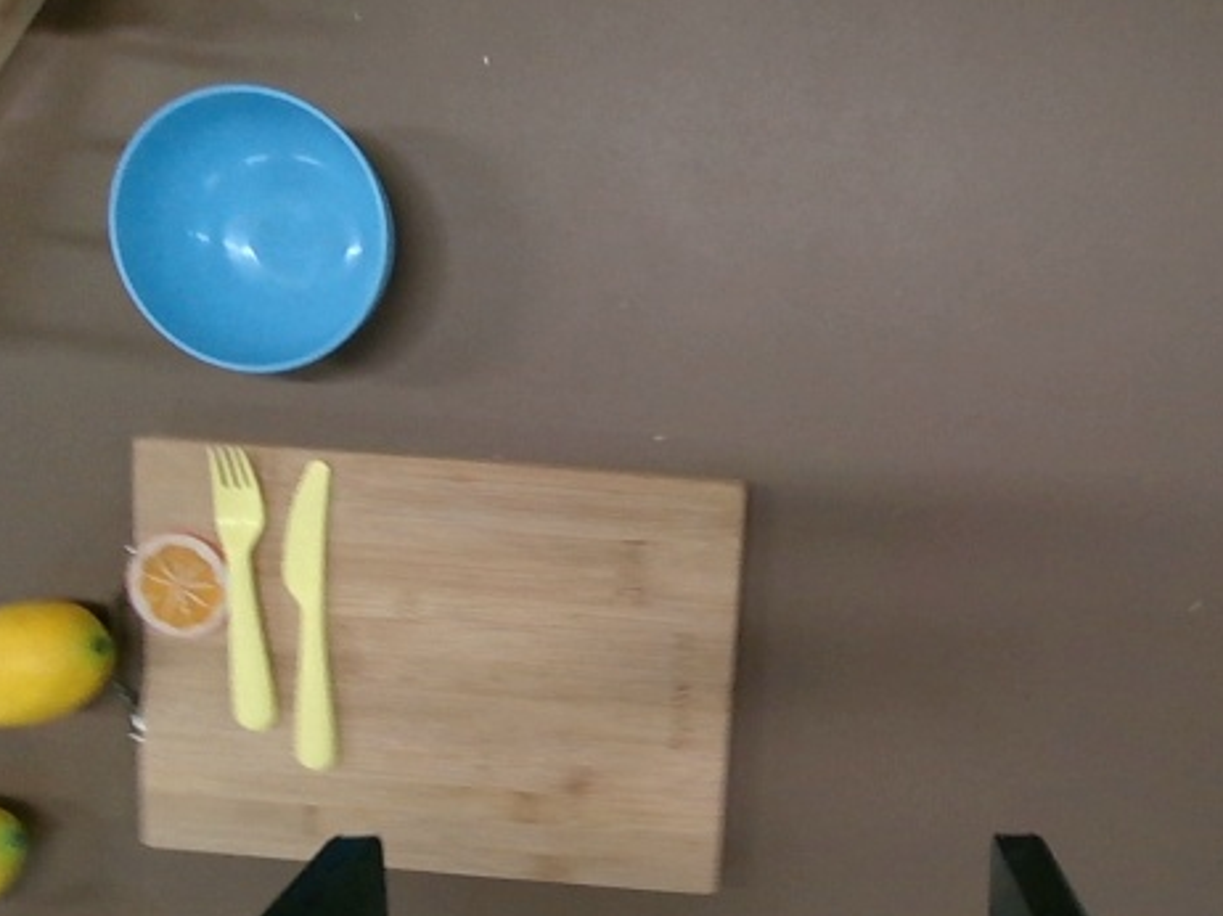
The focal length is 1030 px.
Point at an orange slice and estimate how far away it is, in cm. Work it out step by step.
Position in the image: (178, 583)
Edge pixels: (125, 585), (226, 585)
Size in pixels = 226 - 125 = 101 px
Actual size: about 5.7 cm
Depth = focal length * actual size / size in pixels = 1030 * 5.7 / 101 = 58.1 cm
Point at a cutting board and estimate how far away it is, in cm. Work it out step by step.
Position in the image: (530, 618)
Edge pixels: (146, 643), (729, 688)
Size in pixels = sqrt((729 - 146)^2 + (688 - 643)^2) = 585 px
Actual size: about 32.6 cm
Depth = focal length * actual size / size in pixels = 1030 * 32.6 / 585 = 57.4 cm
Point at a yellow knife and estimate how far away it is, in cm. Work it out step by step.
Position in the image: (308, 517)
Edge pixels: (305, 467), (314, 769)
Size in pixels = sqrt((314 - 305)^2 + (769 - 467)^2) = 302 px
Actual size: about 17.2 cm
Depth = focal length * actual size / size in pixels = 1030 * 17.2 / 302 = 58.7 cm
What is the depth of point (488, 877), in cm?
59.9
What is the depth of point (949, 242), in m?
0.540
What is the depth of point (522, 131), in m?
0.535
